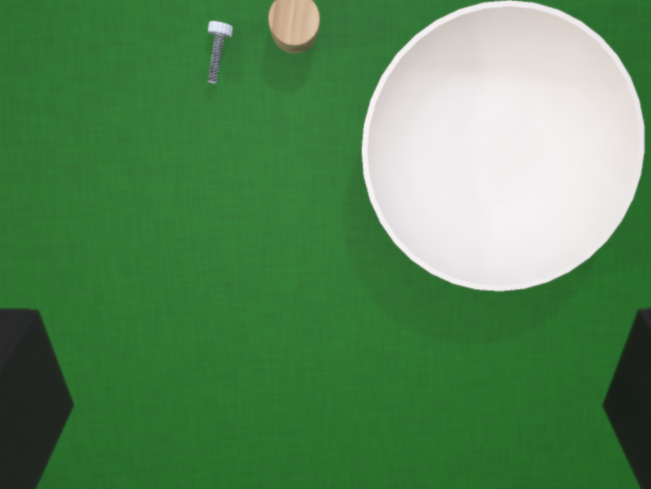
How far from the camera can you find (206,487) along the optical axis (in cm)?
41.5

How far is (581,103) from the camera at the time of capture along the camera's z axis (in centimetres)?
37.1

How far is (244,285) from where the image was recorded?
1.300 ft

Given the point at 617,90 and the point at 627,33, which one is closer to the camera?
the point at 617,90

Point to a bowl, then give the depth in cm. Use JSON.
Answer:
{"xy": [502, 146], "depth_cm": 38.6}

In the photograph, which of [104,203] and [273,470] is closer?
[104,203]

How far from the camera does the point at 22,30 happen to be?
1.212 ft

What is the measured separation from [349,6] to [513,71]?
0.364 ft

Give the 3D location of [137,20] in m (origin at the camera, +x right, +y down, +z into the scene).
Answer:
(-0.117, -0.139, 0.371)

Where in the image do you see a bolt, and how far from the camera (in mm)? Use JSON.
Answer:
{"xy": [219, 36], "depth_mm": 365}

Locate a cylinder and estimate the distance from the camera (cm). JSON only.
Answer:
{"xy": [294, 22], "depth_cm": 34.8}

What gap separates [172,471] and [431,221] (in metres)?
0.245

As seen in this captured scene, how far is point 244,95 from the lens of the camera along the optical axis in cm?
38.0

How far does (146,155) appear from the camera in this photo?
38.2 cm

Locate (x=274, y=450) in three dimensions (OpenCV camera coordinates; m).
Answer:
(-0.035, 0.142, 0.413)

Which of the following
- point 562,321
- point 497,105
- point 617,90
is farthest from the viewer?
point 562,321

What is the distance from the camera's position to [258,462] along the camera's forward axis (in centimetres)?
41.4

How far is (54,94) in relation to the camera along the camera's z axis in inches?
14.77

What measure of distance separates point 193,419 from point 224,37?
252 millimetres

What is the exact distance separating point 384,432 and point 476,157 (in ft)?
0.645
